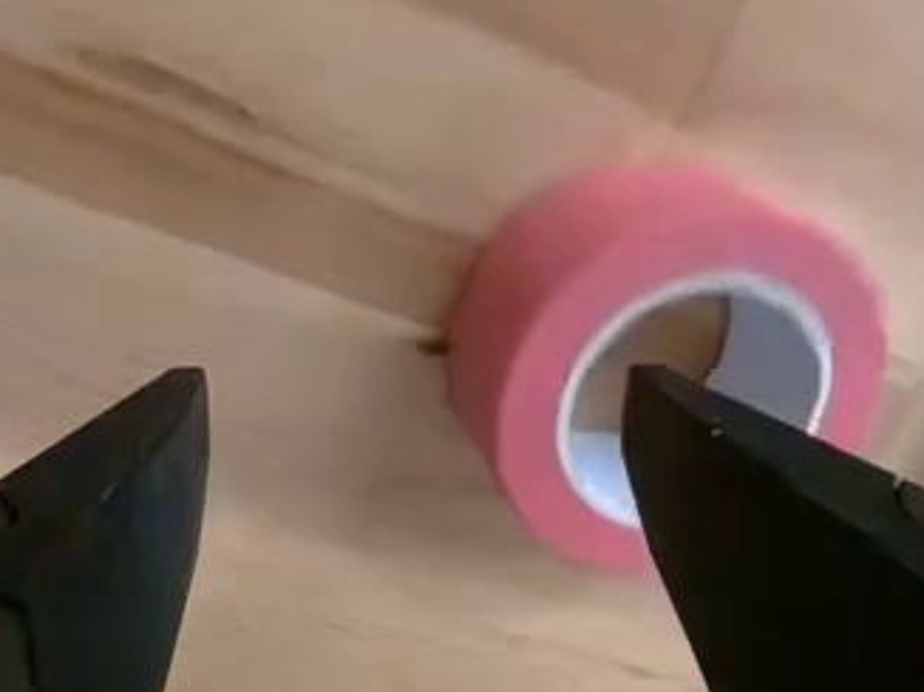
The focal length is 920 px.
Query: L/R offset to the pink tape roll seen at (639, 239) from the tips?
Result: 3.1 cm to the right
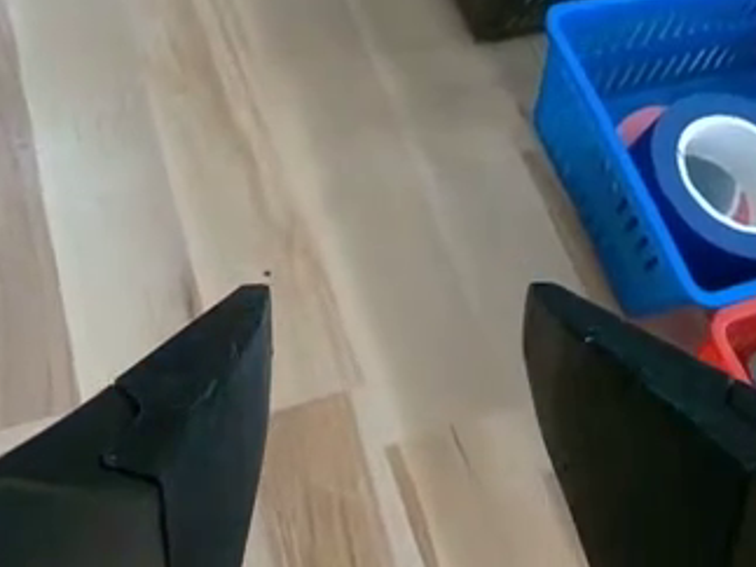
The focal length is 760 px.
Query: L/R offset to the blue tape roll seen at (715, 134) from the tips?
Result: 11.7 cm to the right
